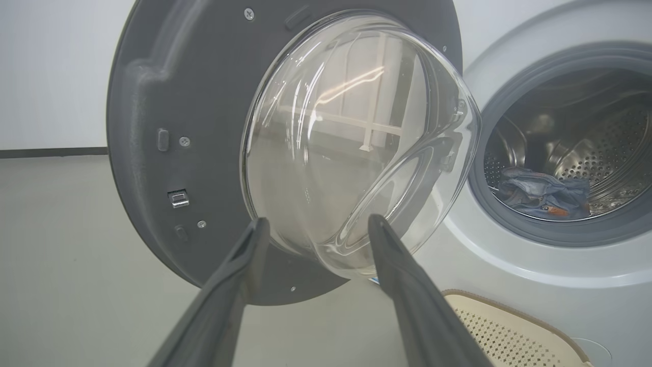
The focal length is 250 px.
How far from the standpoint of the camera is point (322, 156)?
0.220 meters

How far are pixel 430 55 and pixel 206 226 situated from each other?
266mm

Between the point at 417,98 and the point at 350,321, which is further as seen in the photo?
the point at 350,321

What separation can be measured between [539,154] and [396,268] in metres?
0.808

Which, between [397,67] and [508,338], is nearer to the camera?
[397,67]

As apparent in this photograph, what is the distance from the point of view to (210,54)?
17.5 centimetres

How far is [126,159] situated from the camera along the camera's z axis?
17.9 cm

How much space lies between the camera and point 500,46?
370 mm

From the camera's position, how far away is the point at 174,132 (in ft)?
0.604

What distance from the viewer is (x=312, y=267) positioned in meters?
0.347

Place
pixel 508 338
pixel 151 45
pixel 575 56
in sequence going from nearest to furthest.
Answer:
pixel 151 45
pixel 575 56
pixel 508 338

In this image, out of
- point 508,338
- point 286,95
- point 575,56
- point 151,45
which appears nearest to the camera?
point 151,45

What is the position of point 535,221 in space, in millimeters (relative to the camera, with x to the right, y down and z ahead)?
(423, 88, 490)

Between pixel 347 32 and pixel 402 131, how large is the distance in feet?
0.344

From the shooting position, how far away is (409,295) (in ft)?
0.220

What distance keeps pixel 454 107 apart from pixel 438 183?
3.41 inches

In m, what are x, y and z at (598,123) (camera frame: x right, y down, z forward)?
(0.650, -0.130, 0.559)

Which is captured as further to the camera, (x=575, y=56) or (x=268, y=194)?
(x=575, y=56)

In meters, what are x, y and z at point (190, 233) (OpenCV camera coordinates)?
(-0.124, 0.051, 0.227)

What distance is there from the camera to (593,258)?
414 mm

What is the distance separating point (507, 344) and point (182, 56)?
732 millimetres

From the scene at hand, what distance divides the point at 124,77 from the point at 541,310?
2.359 ft

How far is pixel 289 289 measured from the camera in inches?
13.36
